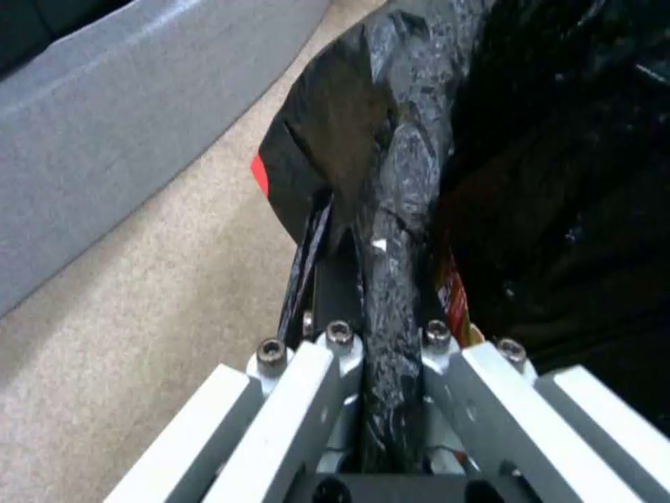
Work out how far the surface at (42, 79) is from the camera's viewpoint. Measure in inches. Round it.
14

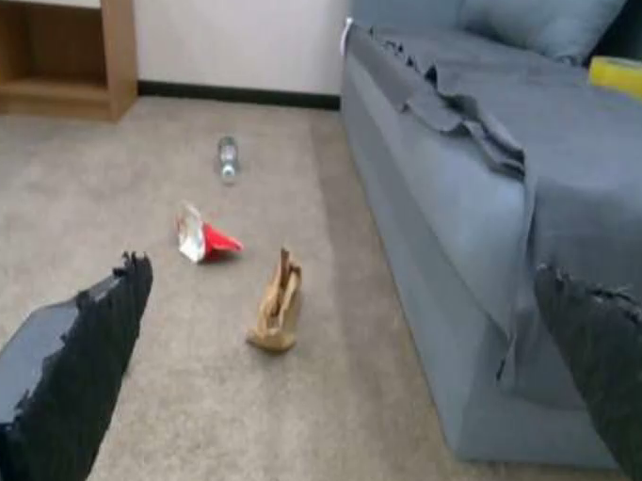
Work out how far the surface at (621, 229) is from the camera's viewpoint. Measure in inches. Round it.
18

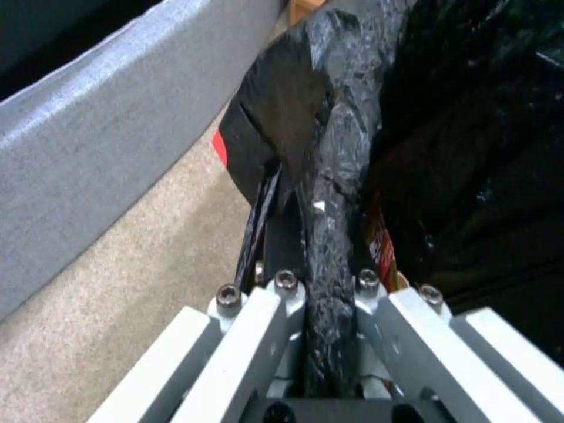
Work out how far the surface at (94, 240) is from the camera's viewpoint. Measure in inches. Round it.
17

